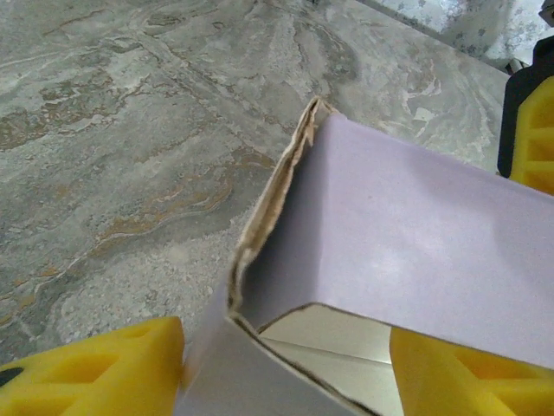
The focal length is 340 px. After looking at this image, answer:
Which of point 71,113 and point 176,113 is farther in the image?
point 176,113

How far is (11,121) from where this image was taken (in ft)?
0.662

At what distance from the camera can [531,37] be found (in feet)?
1.851

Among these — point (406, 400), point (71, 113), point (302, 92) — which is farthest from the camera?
point (302, 92)

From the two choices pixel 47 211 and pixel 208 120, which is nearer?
pixel 47 211

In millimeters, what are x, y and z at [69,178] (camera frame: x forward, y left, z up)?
(193, 121, 17)

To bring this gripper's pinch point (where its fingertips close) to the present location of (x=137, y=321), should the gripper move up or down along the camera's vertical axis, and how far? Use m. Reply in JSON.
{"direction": "down", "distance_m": 0.019}

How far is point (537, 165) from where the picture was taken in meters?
0.111

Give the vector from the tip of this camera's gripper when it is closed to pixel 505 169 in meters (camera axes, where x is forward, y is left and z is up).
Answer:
(0.028, -0.080, 0.049)

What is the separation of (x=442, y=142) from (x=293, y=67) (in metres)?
0.172

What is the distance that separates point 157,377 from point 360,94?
333mm

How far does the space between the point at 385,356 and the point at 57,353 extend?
0.524 ft

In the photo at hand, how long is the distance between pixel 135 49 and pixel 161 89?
5.1cm

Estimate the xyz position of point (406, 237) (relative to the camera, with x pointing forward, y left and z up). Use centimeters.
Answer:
(6.1, -2.2, -0.5)

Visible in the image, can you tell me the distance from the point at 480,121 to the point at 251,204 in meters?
0.333

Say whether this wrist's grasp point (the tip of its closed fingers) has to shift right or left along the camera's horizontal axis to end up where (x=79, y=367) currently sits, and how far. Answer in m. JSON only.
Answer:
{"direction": "left", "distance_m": 0.044}

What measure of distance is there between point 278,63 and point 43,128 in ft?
0.697

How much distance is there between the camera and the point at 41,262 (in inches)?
6.43

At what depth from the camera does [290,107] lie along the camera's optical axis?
298 millimetres

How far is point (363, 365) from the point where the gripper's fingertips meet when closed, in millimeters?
109

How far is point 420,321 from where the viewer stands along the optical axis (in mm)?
53

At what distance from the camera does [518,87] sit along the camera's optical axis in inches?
4.71

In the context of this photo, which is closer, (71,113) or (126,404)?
(126,404)

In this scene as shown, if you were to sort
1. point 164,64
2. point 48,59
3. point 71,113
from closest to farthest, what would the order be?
point 71,113, point 48,59, point 164,64

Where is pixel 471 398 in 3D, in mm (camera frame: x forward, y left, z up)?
(55, -31, -31)

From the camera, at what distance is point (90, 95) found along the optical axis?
23.3 centimetres

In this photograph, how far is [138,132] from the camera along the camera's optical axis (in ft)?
0.750
